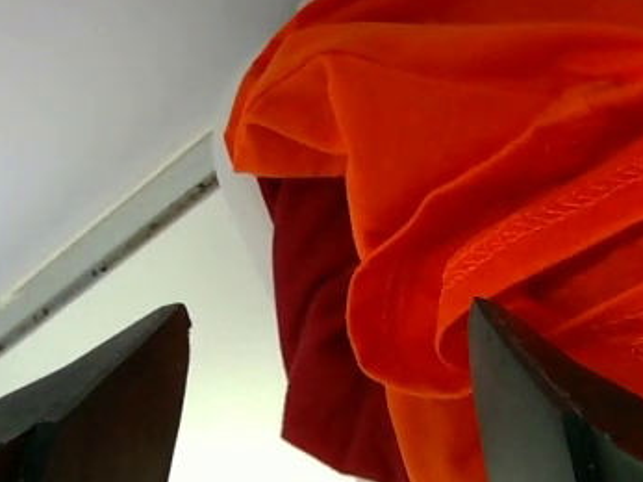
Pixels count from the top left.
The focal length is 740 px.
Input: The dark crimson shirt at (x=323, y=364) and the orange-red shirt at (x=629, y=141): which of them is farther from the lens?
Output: The dark crimson shirt
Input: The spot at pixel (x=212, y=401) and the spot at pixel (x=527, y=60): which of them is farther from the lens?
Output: The spot at pixel (x=212, y=401)
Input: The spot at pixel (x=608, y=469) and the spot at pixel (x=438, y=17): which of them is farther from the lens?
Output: The spot at pixel (x=438, y=17)
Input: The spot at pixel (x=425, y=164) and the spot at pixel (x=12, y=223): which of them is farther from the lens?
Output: The spot at pixel (x=12, y=223)
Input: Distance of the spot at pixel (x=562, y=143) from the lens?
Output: About 16.0 cm
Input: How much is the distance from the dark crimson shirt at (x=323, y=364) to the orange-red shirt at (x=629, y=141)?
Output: About 12.2 cm
